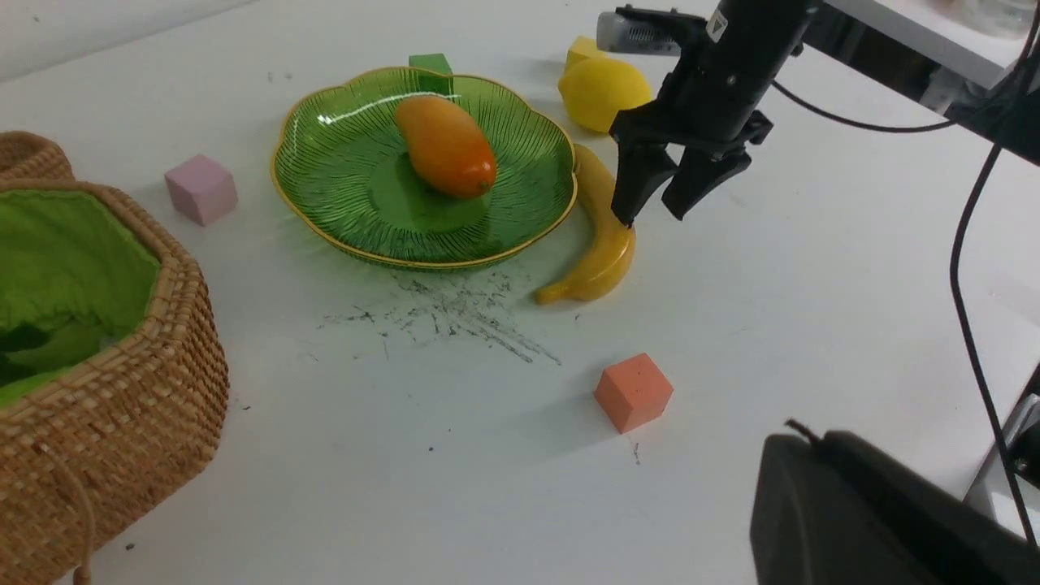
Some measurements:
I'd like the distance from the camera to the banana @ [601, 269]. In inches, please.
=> 22.3 inches.
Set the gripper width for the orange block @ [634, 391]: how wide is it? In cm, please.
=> 4.8 centimetres.
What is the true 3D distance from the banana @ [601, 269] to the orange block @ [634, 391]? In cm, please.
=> 11.2 centimetres.
